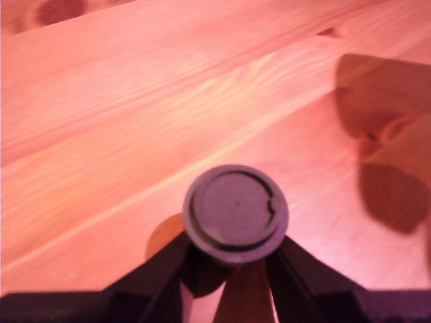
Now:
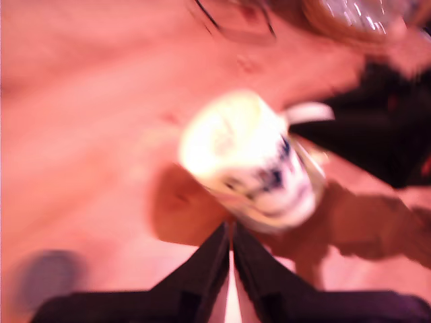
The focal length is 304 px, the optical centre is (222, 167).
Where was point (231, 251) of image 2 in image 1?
on the gripper
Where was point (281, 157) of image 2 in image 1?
out of view
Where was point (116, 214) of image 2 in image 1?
[278, 144]
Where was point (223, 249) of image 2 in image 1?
on the gripper
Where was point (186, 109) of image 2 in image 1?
[351, 23]
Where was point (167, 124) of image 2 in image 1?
[329, 40]
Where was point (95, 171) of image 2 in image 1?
[245, 88]
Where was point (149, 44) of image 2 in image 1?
out of view
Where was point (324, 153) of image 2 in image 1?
out of view
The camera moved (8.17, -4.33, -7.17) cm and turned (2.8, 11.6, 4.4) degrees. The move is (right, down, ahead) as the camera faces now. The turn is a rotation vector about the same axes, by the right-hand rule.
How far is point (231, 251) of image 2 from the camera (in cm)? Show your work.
Match in image 1: it moves with the camera, so can't triangulate
Estimated depth ≈ 12.1 cm
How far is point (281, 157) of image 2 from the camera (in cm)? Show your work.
Match in image 1: out of view, so can't triangulate
Estimated depth ≈ 19.2 cm
